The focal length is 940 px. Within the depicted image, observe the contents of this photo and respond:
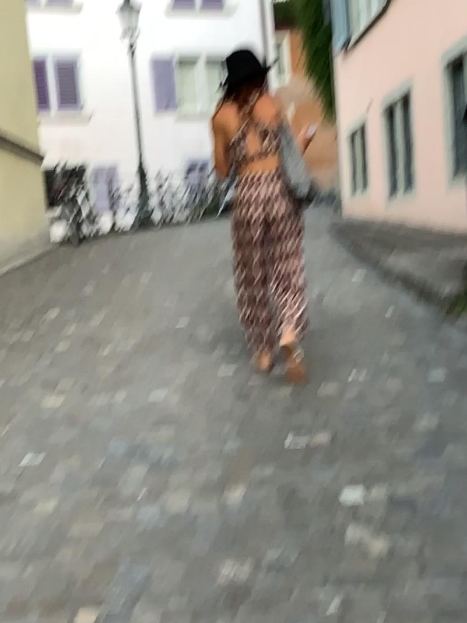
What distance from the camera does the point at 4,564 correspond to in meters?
2.83

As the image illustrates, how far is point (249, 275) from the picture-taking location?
15.9 feet

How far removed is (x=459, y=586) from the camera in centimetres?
264

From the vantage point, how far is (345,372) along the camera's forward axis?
4.60 meters

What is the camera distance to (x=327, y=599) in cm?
259

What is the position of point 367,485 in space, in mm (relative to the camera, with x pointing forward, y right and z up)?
(3386, 479, -625)

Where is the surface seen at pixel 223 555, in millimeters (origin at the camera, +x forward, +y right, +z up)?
(2872, -32, -750)

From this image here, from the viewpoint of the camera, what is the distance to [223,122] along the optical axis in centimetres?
477

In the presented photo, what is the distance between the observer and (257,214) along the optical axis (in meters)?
4.80

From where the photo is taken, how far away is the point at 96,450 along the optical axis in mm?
3874

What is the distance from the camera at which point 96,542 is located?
9.74 ft

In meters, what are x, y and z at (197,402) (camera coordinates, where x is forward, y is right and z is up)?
(4.48, -0.18, -0.44)
